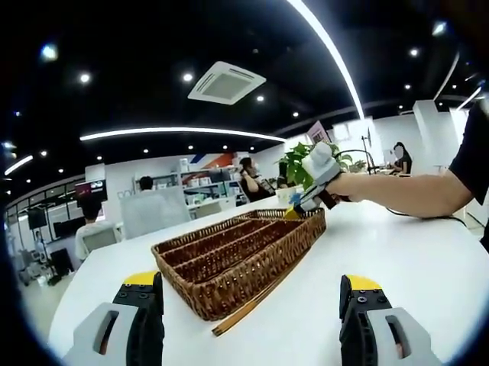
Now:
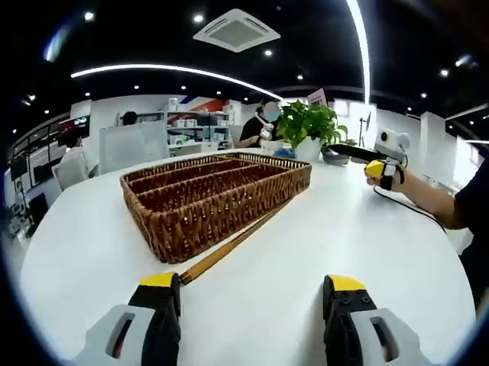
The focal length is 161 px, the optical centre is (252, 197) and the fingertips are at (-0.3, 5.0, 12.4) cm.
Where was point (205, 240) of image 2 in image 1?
[240, 299]
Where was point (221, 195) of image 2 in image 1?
[246, 263]
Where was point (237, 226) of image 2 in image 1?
[265, 284]
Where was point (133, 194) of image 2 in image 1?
[169, 267]
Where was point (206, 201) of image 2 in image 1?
[235, 270]
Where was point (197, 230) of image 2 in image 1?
[231, 293]
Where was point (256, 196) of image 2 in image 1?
[277, 255]
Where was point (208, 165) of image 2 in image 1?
[231, 229]
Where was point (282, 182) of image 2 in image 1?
[298, 235]
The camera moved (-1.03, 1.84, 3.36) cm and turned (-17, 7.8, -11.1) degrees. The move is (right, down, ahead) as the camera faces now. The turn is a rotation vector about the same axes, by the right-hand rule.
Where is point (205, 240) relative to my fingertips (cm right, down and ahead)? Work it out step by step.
In image 1: (240, 299)
Lens distortion: too large to triangulate
Depth: about 15.0 cm
Right of the camera: about -4.6 cm
Down from the camera: about 4.2 cm
Offset = (right, down, depth) - fingertips = (-4.6, 4.2, 15.0) - (-0.3, 5.0, 12.4) = (-4.3, -0.8, 2.6) cm
If I closed now, would that point be between the fingertips? no
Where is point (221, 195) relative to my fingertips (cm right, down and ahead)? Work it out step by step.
In image 1: (246, 263)
Lens distortion: too large to triangulate
Depth: about 15.2 cm
Right of the camera = (x - centre x) * depth / focal length = (221 - 252) * 15.2 / 161 = -2.9 cm
Down from the camera = (y - centre y) * depth / focal length = (195 - 197) * 15.2 / 161 = -0.2 cm
Offset = (right, down, depth) - fingertips = (-2.9, -0.2, 15.2) - (-0.3, 5.0, 12.4) = (-2.6, -5.2, 2.8) cm
If I closed now, would that point be between the fingertips? no
